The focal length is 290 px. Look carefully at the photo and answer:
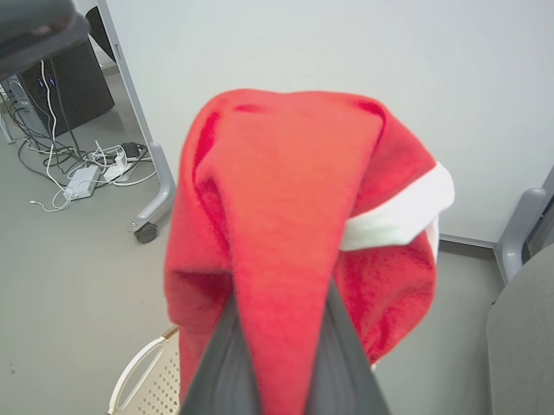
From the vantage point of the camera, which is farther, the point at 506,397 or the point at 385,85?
the point at 385,85

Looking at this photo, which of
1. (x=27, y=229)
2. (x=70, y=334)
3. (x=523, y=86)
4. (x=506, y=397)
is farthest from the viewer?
(x=27, y=229)

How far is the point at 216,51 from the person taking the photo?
611 mm

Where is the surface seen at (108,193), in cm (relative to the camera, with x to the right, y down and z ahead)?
(-64.7, -5.5, 109.6)

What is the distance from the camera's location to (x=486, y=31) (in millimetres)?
425

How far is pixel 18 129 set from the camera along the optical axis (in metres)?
1.69

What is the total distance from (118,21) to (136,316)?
0.69m

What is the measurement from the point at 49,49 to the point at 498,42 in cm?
58.9

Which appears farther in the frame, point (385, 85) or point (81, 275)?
point (81, 275)

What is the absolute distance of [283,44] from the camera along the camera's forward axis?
1.816 ft

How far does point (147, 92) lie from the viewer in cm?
74.8

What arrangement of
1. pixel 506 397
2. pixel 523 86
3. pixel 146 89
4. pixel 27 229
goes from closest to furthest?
pixel 506 397 → pixel 523 86 → pixel 146 89 → pixel 27 229

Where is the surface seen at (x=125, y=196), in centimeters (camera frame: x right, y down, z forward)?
(-56.9, -4.3, 107.1)

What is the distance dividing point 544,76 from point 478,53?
114 millimetres

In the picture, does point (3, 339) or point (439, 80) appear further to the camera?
point (3, 339)

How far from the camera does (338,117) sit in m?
0.08

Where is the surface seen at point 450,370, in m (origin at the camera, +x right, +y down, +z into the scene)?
(0.328, 0.310, 0.510)

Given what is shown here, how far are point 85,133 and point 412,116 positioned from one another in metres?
1.72

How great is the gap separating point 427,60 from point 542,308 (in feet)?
1.38

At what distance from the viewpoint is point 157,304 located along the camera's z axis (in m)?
0.69

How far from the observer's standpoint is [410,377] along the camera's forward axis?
51.1cm

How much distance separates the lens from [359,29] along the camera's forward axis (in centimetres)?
49.0

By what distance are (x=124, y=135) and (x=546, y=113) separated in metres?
1.67
